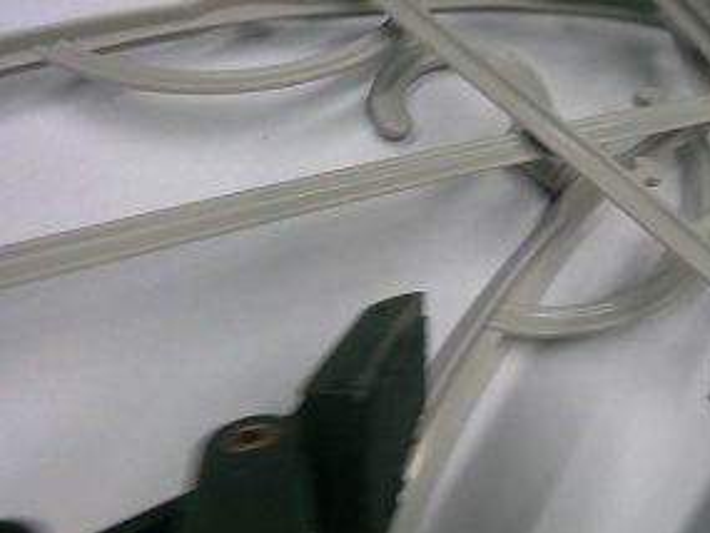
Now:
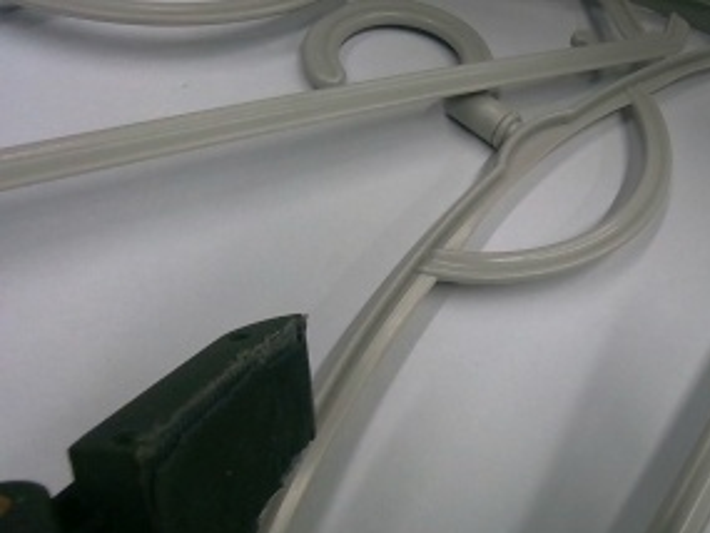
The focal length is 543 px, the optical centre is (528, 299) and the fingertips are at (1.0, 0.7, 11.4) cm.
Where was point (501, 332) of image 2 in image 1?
[561, 384]
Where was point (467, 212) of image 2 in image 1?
[530, 265]
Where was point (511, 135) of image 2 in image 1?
[571, 183]
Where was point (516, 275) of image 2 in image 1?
[576, 330]
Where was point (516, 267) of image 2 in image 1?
[576, 322]
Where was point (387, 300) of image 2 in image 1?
[461, 354]
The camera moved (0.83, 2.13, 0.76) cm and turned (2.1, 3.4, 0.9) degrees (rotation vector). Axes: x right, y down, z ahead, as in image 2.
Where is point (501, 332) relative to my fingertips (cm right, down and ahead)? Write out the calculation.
Same point in image 1: (561, 384)
Lens distortion: small
Without the rotation = (561, 384) rotated by (-2.1, -3.4, -0.9) degrees = (530, 404)
Disparity in y = 404 - 332 = 72 px
Pixels from centre = 404 - 299 = 105 px
Depth = (focal length * move down - pixels from centre * move ahead) / disparity = (543 * 2.13 - 105 * 0.76) / 72 = (1156.59 - 79.8) / 72 = 1076.79 / 72 = 15.0 cm
Right of the camera = (x - centre x) * depth / focal length = (501 - 528) * 15.0 / 543 = -0.7 cm
Down from the camera = (y - centre y) * depth / focal length = (332 - 299) * 15.0 / 543 = 0.9 cm
Offset = (right, down, depth) - fingertips = (-0.7, 0.9, 15.0) - (1.0, 0.7, 11.4) = (-1.7, 0.2, 3.6) cm
Is that point where the fingertips would close? no
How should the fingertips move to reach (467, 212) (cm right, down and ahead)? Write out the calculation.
Same point in image 1: (530, 265)
Lens distortion: small
Without the rotation = (530, 265) rotated by (-2.1, -3.4, -0.9) degrees = (497, 285)
Disparity in y = 285 - 212 = 73 px
Pixels from centre = 285 - 299 = -14 px
Depth = (focal length * move down - pixels from centre * move ahead) / disparity = (543 * 2.13 - (-14) * 0.76) / 73 = (1156.59 - (-10.64)) / 73 = 1167.23 / 73 = 16.0 cm
Right of the camera = (x - centre x) * depth / focal length = (467 - 528) * 16.0 / 543 = -1.8 cm
Down from the camera = (y - centre y) * depth / focal length = (212 - 299) * 16.0 / 543 = -2.6 cm
Offset = (right, down, depth) - fingertips = (-1.8, -2.6, 16.0) - (1.0, 0.7, 11.4) = (-2.8, -3.3, 4.6) cm
Is that point where the fingertips would close? no
